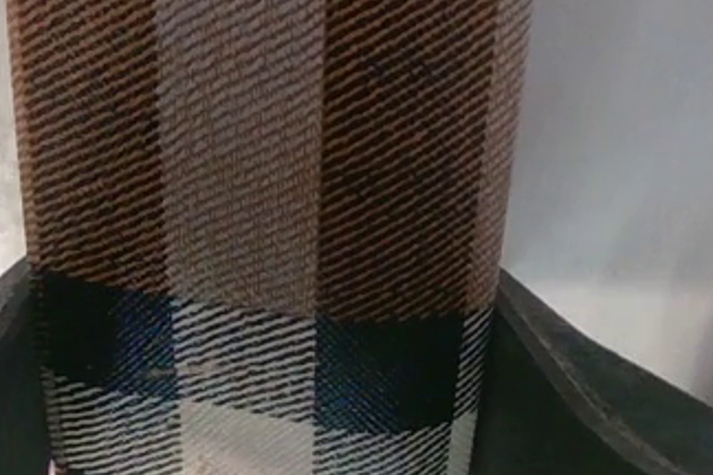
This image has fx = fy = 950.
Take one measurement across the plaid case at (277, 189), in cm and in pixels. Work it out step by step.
True size ≈ 5.6 cm
Opposite edges: (22, 183), (506, 196)
Size in pixels = √((506 - 22)² + (196 - 183)²) = 484 px
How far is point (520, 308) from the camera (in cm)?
11.7
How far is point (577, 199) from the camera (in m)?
0.144
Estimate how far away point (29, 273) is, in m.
0.123
